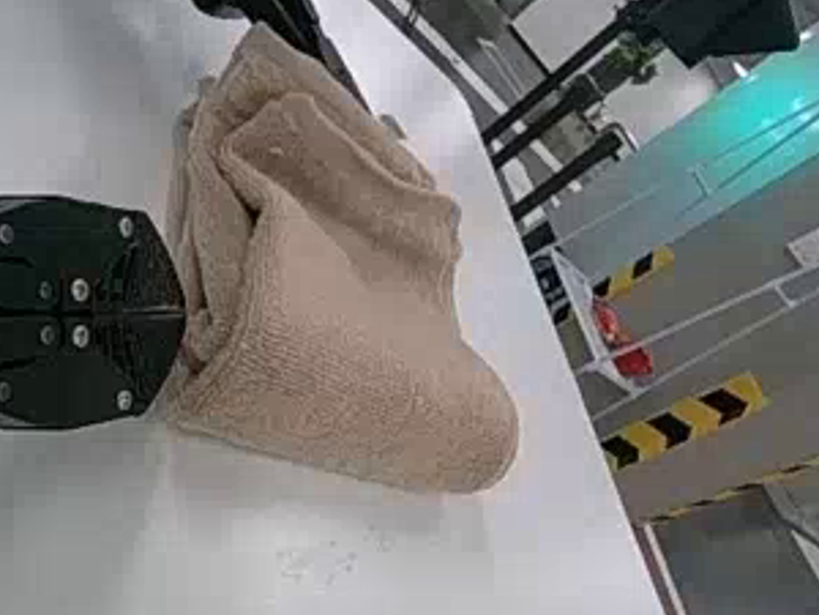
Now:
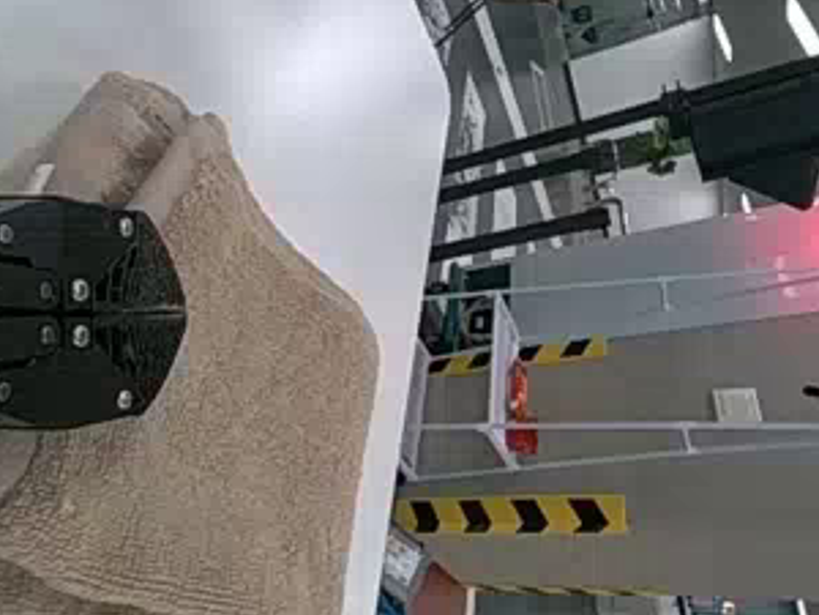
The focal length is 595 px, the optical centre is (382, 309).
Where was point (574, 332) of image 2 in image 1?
[635, 252]
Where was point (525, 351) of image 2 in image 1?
[598, 288]
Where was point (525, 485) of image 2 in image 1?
[653, 403]
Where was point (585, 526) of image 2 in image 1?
[726, 415]
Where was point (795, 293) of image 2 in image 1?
out of view
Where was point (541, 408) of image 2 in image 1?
[636, 330]
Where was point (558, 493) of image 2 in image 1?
[686, 397]
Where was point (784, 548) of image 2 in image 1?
out of view
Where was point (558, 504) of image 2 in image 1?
[691, 406]
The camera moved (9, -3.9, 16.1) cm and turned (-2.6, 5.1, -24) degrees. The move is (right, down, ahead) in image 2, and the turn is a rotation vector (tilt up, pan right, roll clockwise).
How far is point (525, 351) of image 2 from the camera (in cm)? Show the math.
Match in image 1: (598, 288)
Lens distortion: small
Corrected for the turn = (598, 288) rotated by (2.6, -5.1, 24) degrees = (537, 339)
Disparity in x = 537 - 525 = 12 px
Pixels from centre = 537 - 382 = 155 px
Depth = (focal length * move right - pixels from centre * move ahead) / disparity = (595 * 9 - 155 * 16.1) / 12 = (5355 - 2495.5) / 12 = 2859.5 / 12 = 238.3 cm
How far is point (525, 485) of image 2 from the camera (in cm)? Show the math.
Match in image 1: (653, 403)
Lens distortion: small
Corrected for the turn = (653, 403) rotated by (2.6, -5.1, 24) degrees = (538, 461)
Disparity in y = 461 - 485 = -24 px
Pixels from centre = 461 - 309 = 152 px
Depth = (focal length * move down - pixels from centre * move ahead) / disparity = (595 * (-3.9) - 152 * 16.1) / (-24) = (-2320.5 - 2447.2) / (-24) = -4767.7 / (-24) = 198.7 cm
